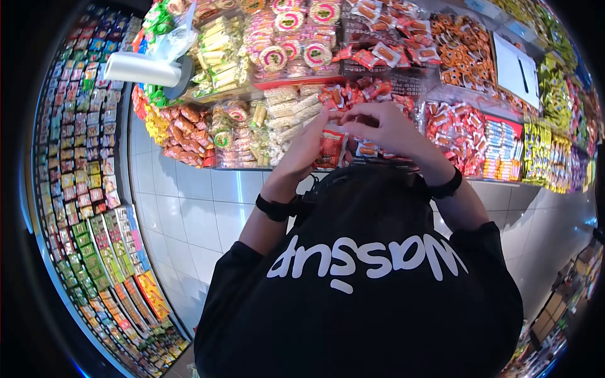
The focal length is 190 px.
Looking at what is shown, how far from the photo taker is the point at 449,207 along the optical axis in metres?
0.277

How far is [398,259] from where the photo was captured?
200 mm

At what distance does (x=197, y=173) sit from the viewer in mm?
1746

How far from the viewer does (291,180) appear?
32.0cm

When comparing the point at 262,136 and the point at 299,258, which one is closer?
the point at 299,258

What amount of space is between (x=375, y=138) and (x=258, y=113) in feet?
1.817

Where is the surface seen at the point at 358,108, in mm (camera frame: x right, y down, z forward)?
(70, -130, 294)

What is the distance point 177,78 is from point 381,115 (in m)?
0.678

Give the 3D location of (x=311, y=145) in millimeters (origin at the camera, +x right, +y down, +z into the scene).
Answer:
(-5, -64, 290)

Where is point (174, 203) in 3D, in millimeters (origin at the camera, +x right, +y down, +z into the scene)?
(-1734, 188, 1939)

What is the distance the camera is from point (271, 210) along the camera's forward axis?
1.085 ft

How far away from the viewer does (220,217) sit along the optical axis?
1.823m

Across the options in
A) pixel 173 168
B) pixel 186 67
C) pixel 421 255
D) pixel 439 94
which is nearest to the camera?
pixel 421 255

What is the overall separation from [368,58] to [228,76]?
41.1 centimetres

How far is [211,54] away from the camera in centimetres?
43.3

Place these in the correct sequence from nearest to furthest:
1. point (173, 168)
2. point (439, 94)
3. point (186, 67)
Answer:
point (186, 67) → point (439, 94) → point (173, 168)

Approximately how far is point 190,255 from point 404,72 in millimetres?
2632

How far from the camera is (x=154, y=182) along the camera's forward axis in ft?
6.173

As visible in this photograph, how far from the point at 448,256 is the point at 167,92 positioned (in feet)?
2.948

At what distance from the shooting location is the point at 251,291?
0.219 metres

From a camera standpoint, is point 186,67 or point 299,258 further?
point 186,67

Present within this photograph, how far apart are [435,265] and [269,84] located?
630mm
